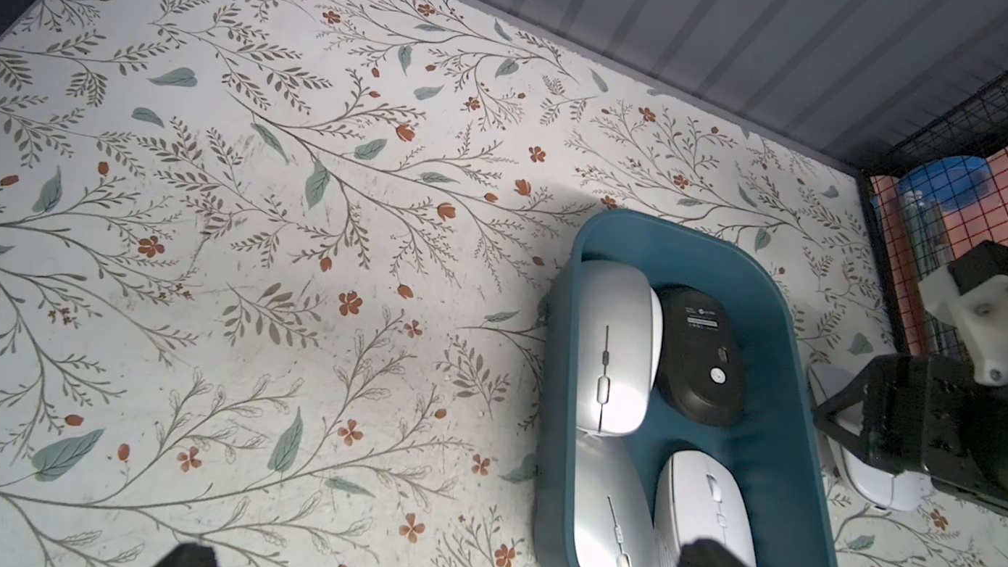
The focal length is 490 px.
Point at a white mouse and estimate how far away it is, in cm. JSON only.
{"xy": [622, 315], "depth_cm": 30.9}
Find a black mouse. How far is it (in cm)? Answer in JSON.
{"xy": [699, 378], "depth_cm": 33.5}
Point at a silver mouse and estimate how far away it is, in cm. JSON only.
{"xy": [612, 523], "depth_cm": 28.4}
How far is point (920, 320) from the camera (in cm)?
44.2
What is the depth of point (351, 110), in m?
0.391
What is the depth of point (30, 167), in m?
0.308
